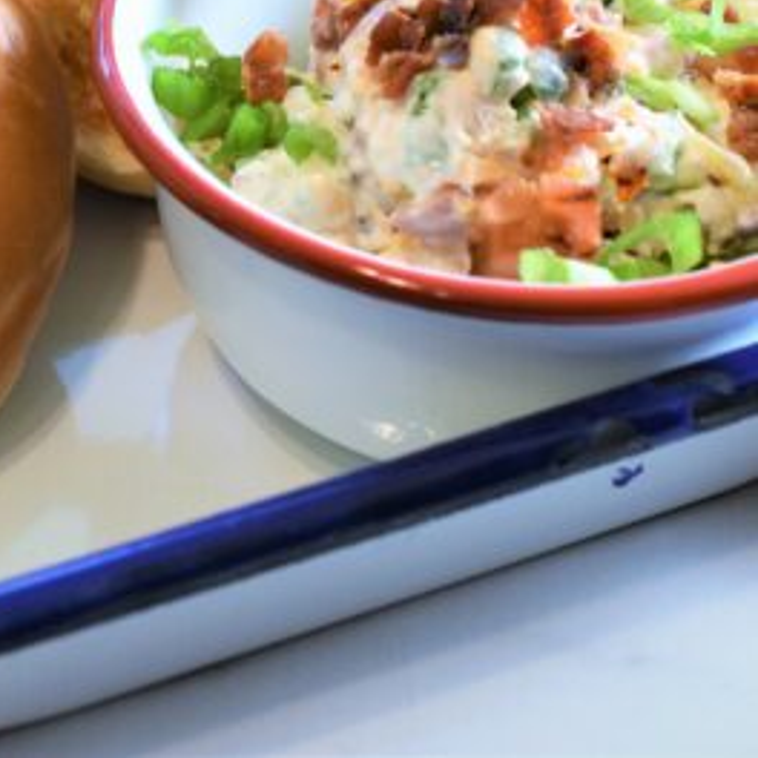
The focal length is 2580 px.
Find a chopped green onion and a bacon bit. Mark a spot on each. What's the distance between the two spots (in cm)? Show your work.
Chopped green onion: at (661, 242), depth: about 44.5 cm
Bacon bit: at (535, 222), depth: about 44.2 cm
Difference across the image: about 2.2 cm
Depth difference = 44.5 - 44.2 = 0.3 cm
Straight-line distance = sqrt(difference across the image^2 + depth difference^2) = sqrt(2.2^2 + 0.3^2) = 2.2 cm
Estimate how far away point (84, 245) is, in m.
0.54
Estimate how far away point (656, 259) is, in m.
0.45
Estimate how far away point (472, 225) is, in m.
0.44
